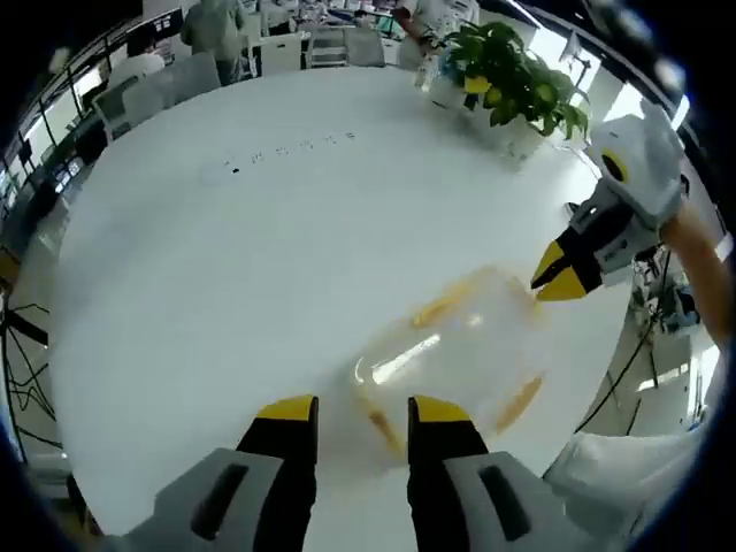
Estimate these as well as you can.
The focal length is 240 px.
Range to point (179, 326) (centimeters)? I'd estimate 21.3 centimeters.
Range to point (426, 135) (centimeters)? Its depth is about 42.4 centimeters.
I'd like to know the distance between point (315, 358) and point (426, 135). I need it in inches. Straight line: 18.2 inches.
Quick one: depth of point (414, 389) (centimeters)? Approximately 21.5 centimeters.
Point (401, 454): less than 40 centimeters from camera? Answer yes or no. yes
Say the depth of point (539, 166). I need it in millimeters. Around 470 millimeters.
